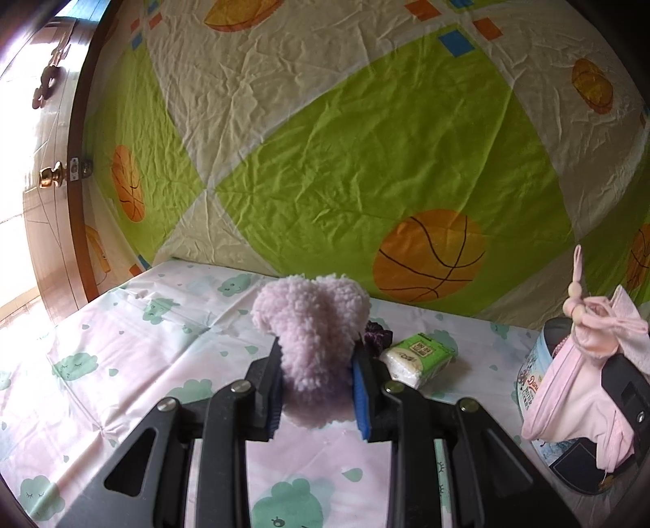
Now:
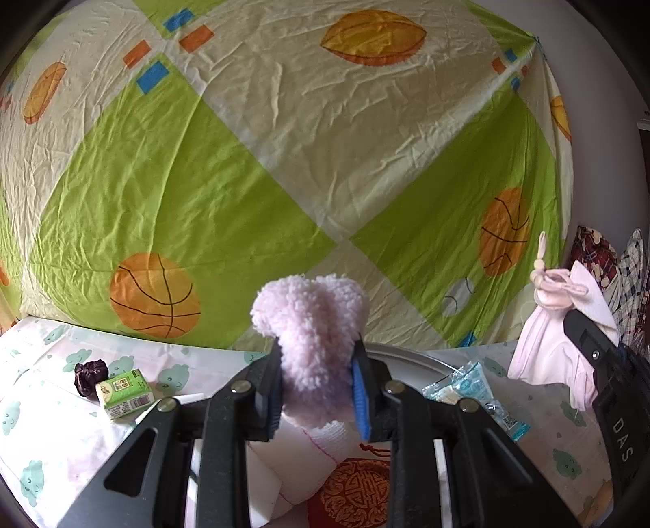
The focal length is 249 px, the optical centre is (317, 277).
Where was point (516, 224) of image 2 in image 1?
[646, 252]
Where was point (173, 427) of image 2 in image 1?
on the gripper
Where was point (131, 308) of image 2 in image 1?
[403, 264]
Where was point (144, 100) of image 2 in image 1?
[455, 62]
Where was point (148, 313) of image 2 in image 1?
[420, 273]
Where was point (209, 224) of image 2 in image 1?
[517, 203]
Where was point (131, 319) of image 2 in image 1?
[391, 277]
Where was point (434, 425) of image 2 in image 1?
on the gripper
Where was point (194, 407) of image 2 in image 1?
on the gripper
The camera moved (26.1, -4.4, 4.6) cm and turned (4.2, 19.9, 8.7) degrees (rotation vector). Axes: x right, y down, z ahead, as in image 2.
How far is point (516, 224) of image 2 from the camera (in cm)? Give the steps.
Same point in image 1: (646, 252)
Lens distortion: too large to triangulate
Depth ≈ 32.9 cm
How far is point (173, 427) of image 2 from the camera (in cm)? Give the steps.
Same point in image 1: it moves with the camera, so can't triangulate
Depth ≈ 5.6 cm
